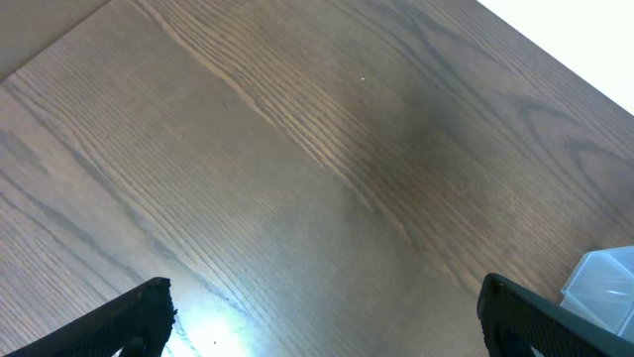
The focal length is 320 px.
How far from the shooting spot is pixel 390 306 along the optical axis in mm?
365

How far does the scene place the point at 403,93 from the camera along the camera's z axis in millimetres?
431

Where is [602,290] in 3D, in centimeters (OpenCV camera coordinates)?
(33.8, 13.2, 37.9)

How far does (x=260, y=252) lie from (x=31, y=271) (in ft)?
0.814

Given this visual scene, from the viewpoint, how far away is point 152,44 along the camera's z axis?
0.421m

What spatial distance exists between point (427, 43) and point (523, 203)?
0.252 metres

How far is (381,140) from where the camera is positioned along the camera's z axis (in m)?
0.413

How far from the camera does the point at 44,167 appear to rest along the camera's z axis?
0.374 m

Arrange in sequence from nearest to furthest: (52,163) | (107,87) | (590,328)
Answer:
(590,328)
(52,163)
(107,87)

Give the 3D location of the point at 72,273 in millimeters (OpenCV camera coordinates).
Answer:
(-271, 103, 350)

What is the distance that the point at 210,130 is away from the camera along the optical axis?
399 mm

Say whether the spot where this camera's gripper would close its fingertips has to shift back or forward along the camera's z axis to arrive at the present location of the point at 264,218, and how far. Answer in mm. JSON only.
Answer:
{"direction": "forward", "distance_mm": 283}

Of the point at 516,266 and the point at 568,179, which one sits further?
the point at 568,179

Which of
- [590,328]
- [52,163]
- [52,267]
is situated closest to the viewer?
[590,328]

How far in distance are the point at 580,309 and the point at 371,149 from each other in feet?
1.010

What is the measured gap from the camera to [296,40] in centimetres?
44.0

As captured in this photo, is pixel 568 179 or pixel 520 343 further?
pixel 568 179

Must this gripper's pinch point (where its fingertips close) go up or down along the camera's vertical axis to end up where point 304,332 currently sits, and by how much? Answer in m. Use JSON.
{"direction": "down", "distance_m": 0.135}

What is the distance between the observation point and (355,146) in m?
0.408

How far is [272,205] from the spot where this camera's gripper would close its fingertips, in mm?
292

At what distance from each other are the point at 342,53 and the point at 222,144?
204mm

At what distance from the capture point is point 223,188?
0.383 metres

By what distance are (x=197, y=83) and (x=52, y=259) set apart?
0.260 m

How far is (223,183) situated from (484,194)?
0.325 metres

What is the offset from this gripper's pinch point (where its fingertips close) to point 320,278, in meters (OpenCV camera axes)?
(0.003, 0.079, 0.272)

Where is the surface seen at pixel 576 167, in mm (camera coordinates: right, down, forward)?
(341, -16, 422)

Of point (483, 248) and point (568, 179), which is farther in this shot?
point (568, 179)
